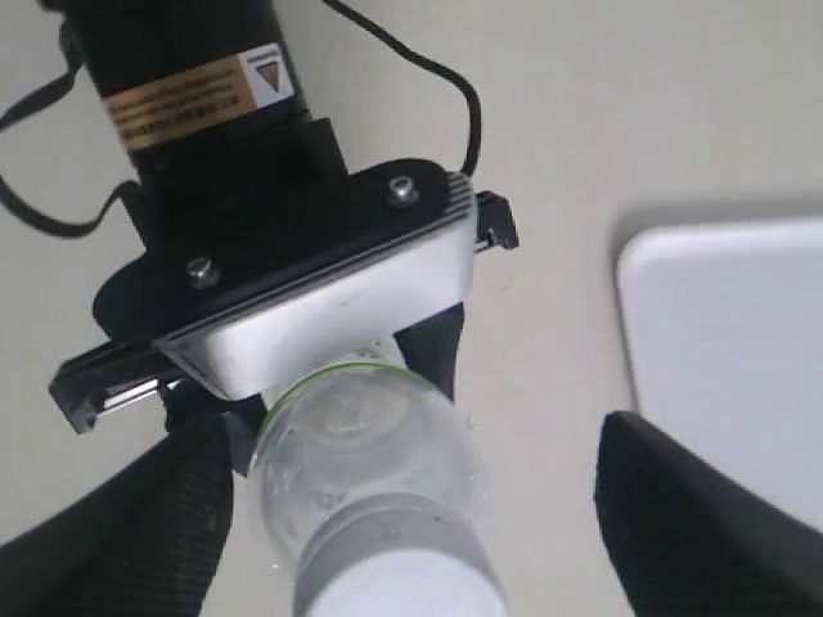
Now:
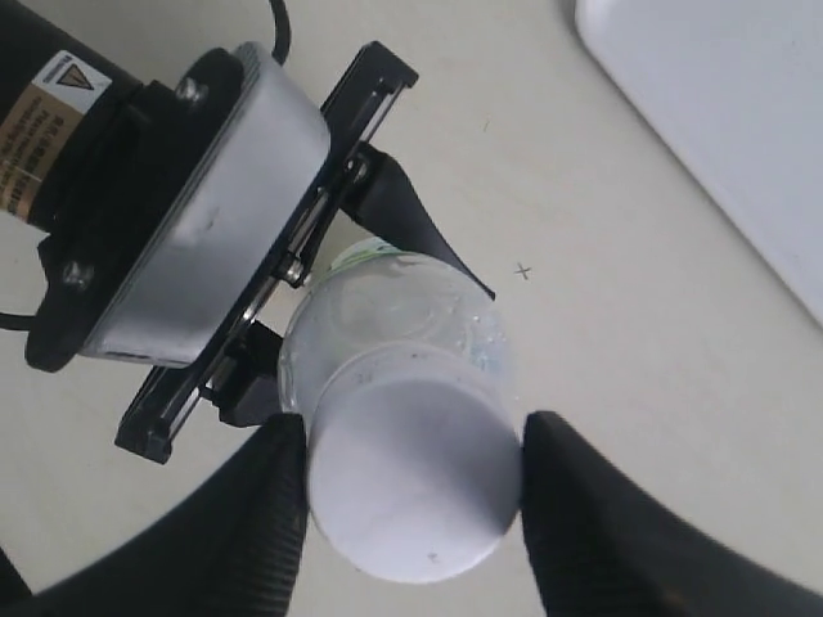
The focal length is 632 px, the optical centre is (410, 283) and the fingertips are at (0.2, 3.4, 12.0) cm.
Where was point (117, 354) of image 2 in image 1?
[187, 361]
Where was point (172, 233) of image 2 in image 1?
[315, 292]
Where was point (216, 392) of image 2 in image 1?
[172, 396]
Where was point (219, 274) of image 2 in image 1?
[318, 345]
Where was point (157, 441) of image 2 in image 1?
[87, 409]
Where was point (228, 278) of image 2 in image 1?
[321, 352]
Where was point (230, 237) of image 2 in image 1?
[351, 322]
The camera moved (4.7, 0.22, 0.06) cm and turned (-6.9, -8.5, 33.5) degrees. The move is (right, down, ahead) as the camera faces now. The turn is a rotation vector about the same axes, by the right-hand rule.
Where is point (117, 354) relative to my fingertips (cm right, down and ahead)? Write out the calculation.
In image 1: (187, 361)
Lens distortion: small
Without the rotation = (187, 361) rotated by (6.9, 8.5, -33.5) degrees = (340, 366)
Shift in x = 340 - 117 = 223 px
Pixels from centre = 340 - 410 = -70 px
Depth = (focal length * move right - pixels from centre * move ahead) / shift = (632 * 4.7 - (-70) * 0.06) / 223 = (2970.4 - (-4.2)) / 223 = 2974.6 / 223 = 13.3 cm
Right of the camera = (x - centre x) * depth / focal length = (117 - 410) * 13.3 / 632 = -6.2 cm
Down from the camera = (y - centre y) * depth / focal length = (354 - 283) * 13.3 / 632 = 1.5 cm
From the fingertips = (right, down, depth) - fingertips = (-6.2, 1.5, 13.3) - (0.2, 3.4, 12.0) = (-6.4, -1.9, 1.3) cm
Is that point where the fingertips would close? no
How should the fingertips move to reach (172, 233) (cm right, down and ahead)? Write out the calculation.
In image 1: (315, 292)
Lens distortion: small
Without the rotation = (315, 292) rotated by (6.9, 8.5, -33.5) degrees = (403, 244)
Shift in x = 403 - 172 = 231 px
Pixels from centre = 403 - 410 = -7 px
Depth = (focal length * move right - pixels from centre * move ahead) / shift = (632 * 4.7 - (-7) * 0.06) / 231 = (2970.4 - (-0.42)) / 231 = 2970.82 / 231 = 12.9 cm
Right of the camera = (x - centre x) * depth / focal length = (172 - 410) * 12.9 / 632 = -4.9 cm
Down from the camera = (y - centre y) * depth / focal length = (233 - 283) * 12.9 / 632 = -1.0 cm
From the fingertips = (right, down, depth) - fingertips = (-4.9, -1.0, 12.9) - (0.2, 3.4, 12.0) = (-5.1, -4.4, 0.9) cm
Is that point where the fingertips would close? no
